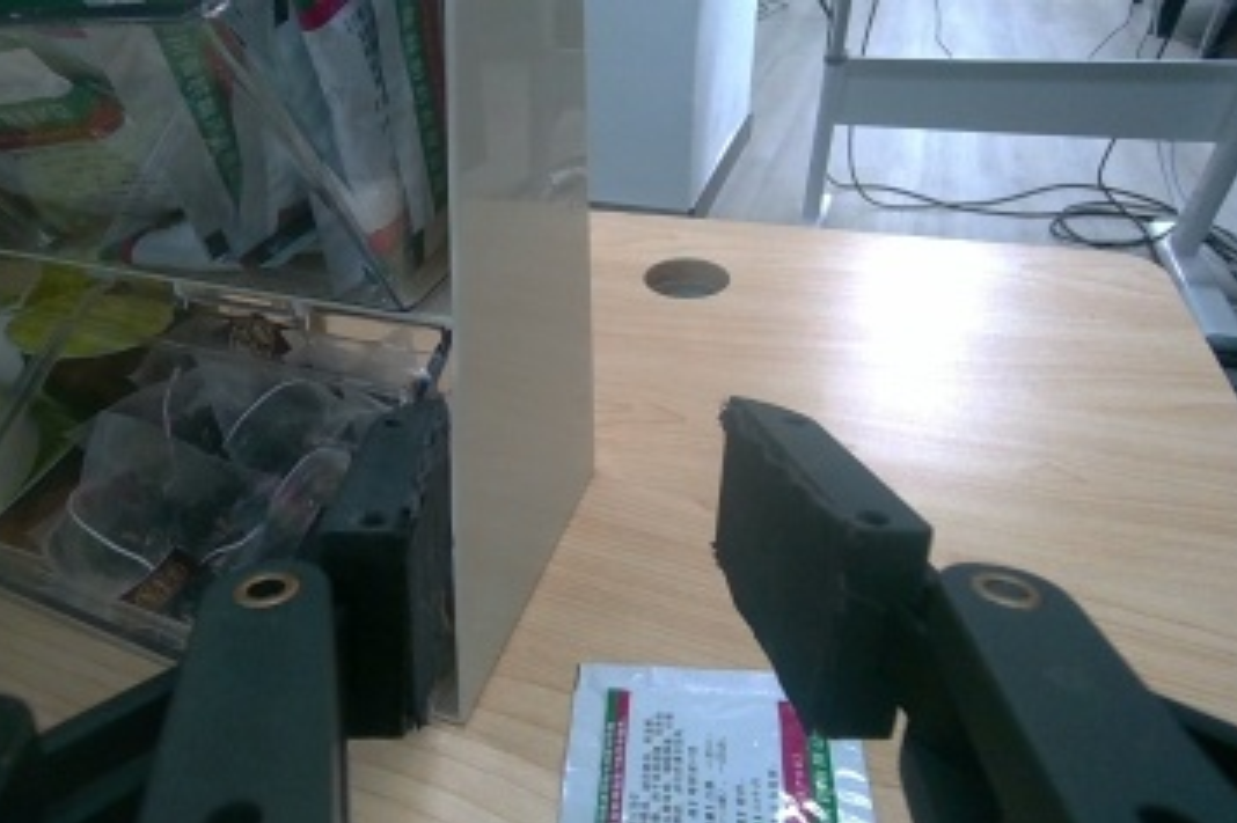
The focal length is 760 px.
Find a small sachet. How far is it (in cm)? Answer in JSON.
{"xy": [700, 758], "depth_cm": 21.8}
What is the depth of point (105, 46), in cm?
12.8
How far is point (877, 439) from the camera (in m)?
0.321
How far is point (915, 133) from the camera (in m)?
2.258
